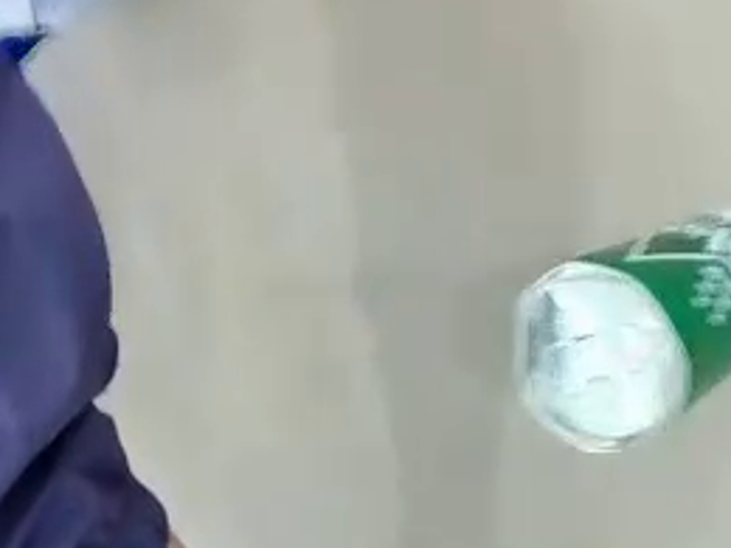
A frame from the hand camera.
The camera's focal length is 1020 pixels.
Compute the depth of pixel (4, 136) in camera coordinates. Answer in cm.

The distance from the camera to pixel (4, 136) is 27.7 cm.

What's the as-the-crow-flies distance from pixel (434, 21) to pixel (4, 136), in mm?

The Euclidean distance from pixel (434, 21) to pixel (4, 136) measures 228 mm.

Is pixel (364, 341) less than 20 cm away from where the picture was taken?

No.

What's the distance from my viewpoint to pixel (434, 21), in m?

Pixel (434, 21) appears at a camera distance of 0.447 m.

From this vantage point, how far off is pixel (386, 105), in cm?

The camera is separated from pixel (386, 105) by 47.3 cm.

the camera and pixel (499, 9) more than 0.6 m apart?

No.

